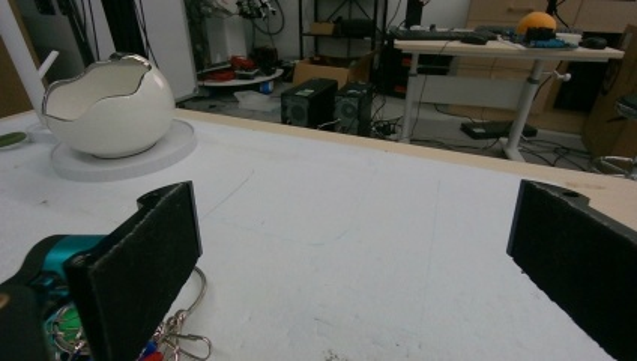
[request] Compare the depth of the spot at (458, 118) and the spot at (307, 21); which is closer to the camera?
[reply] spot at (458, 118)
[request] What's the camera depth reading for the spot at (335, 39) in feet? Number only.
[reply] 10.0
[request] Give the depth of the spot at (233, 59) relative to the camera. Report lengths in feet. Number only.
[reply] 9.4
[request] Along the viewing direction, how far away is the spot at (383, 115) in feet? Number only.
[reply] 7.8
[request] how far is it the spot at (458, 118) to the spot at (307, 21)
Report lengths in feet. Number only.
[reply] 5.5
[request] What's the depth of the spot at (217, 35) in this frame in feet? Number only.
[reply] 9.4
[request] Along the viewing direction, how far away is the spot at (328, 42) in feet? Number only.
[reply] 10.2
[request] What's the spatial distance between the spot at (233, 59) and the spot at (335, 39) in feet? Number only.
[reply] 3.2
